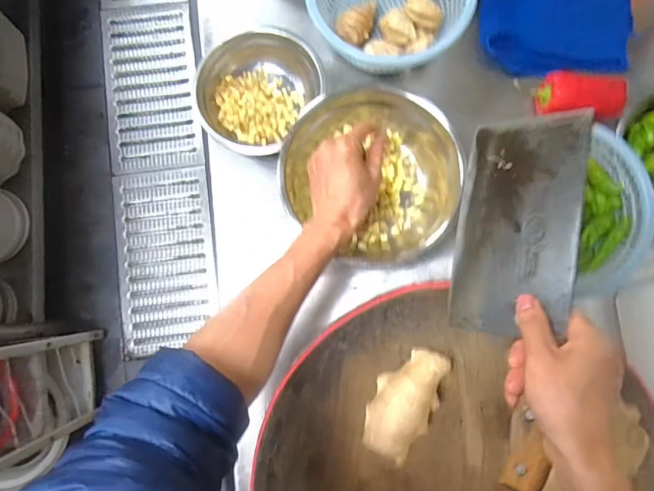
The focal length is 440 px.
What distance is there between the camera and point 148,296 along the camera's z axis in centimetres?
134.8

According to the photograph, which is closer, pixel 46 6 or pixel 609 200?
pixel 609 200

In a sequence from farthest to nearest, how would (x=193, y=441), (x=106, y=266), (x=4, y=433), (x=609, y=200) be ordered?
(x=106, y=266), (x=4, y=433), (x=609, y=200), (x=193, y=441)

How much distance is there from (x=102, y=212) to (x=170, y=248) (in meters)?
0.228

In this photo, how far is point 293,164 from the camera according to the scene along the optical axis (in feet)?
1.703

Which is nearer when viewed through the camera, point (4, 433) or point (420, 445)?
point (420, 445)

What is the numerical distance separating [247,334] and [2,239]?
109.3 centimetres

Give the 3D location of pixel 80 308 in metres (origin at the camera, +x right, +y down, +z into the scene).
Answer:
(-0.739, 0.188, 1.307)

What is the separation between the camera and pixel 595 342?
305 millimetres

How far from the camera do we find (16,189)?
1.150 m

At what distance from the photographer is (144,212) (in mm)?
1381

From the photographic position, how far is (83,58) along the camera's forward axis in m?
1.465

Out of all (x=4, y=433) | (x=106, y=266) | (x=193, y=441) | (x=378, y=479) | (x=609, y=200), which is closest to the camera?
(x=193, y=441)

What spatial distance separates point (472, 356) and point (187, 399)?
0.306 metres

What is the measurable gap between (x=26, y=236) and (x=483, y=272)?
3.945 feet

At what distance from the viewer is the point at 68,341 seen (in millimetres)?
1091

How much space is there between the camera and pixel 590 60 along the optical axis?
22.99 inches

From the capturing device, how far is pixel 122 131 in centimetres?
140.3

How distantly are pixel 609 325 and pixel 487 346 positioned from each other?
197 millimetres

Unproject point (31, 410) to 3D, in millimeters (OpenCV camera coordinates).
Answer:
(-662, 368, 975)

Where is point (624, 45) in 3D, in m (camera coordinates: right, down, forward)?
(0.394, -0.265, 0.576)

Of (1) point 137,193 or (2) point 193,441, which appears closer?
(2) point 193,441

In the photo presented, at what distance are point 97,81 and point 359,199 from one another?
1.328 meters
